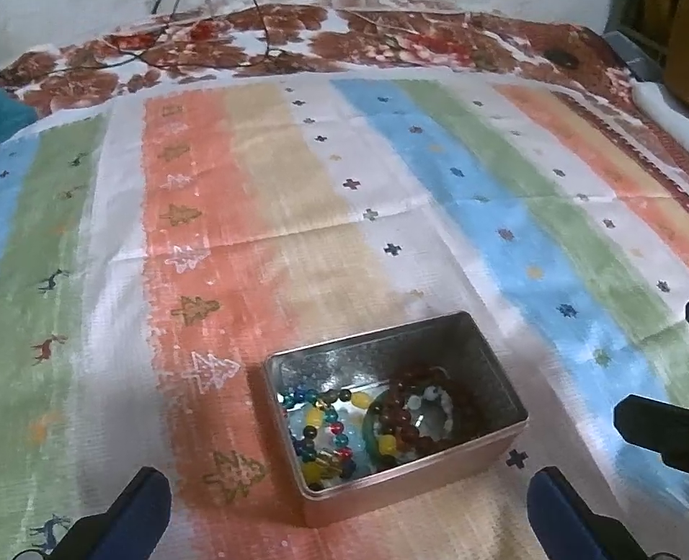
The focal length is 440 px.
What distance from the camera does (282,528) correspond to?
23.9cm

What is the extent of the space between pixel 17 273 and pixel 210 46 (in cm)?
64.5

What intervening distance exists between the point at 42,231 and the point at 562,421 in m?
0.553

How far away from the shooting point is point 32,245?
0.405 m

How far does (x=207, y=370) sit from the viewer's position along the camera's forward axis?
31.4 centimetres

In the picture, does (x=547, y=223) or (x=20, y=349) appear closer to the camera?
(x=20, y=349)

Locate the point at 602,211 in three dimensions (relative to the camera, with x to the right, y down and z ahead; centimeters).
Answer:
(36.0, -10.9, 54.8)

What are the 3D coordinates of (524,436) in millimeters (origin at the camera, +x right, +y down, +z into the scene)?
(134, 112, 295)

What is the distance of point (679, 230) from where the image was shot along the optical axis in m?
0.562

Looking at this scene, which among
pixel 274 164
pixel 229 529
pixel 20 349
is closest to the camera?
pixel 229 529

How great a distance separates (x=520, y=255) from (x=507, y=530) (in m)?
0.292

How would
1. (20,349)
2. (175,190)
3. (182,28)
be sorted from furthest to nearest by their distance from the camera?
(182,28) → (175,190) → (20,349)

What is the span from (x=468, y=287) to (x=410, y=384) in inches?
5.16

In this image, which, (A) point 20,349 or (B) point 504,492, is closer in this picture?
(B) point 504,492

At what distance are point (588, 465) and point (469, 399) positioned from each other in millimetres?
107

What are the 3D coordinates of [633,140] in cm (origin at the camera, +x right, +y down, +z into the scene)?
(63.2, -33.8, 80.2)

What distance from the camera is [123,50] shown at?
2.554 ft

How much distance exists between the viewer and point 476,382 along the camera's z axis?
0.946 ft

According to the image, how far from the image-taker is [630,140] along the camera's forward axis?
0.799 m

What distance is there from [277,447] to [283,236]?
0.221m

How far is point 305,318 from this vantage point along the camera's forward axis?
0.364 m

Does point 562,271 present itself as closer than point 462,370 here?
No

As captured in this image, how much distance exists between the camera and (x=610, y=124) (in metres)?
0.838
